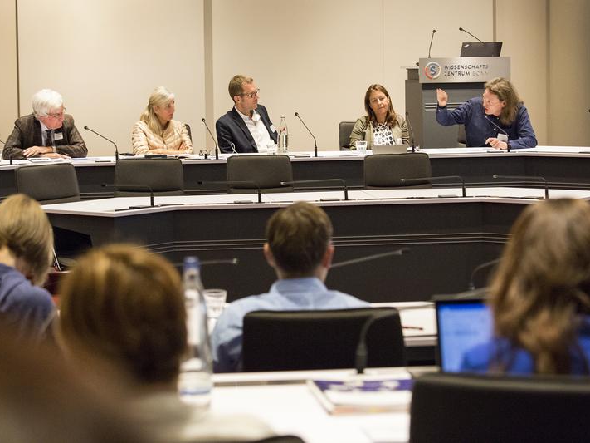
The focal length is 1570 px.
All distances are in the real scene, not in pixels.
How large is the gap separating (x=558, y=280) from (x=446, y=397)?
14.8 inches

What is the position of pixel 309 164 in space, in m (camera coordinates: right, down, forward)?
(0.11, -0.46, 12.62)

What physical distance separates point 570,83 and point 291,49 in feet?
11.5

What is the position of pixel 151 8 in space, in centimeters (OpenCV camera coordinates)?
(-162, -239, 1768)

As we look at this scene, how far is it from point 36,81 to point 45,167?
7.18 m

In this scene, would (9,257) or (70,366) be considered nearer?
(70,366)

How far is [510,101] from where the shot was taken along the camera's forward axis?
42.8 ft

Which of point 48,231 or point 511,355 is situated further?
point 48,231

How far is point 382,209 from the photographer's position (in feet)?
30.3

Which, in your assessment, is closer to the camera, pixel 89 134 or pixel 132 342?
pixel 132 342

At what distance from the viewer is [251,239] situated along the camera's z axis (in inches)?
363

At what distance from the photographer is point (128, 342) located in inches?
64.1

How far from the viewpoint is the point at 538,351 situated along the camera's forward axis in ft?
8.07

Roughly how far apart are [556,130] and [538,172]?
24.2ft

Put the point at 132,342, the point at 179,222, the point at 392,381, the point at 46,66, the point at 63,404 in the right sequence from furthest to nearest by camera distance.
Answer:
1. the point at 46,66
2. the point at 179,222
3. the point at 392,381
4. the point at 132,342
5. the point at 63,404

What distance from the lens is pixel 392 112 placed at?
1365cm

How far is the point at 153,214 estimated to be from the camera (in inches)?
354

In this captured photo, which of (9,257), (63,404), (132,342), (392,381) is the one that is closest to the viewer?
(63,404)

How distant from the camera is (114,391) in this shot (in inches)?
41.5

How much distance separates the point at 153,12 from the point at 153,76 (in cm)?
73

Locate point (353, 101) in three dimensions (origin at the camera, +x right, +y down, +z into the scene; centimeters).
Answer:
(71, -143, 1888)

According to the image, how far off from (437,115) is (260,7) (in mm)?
5234

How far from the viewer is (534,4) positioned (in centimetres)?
1988
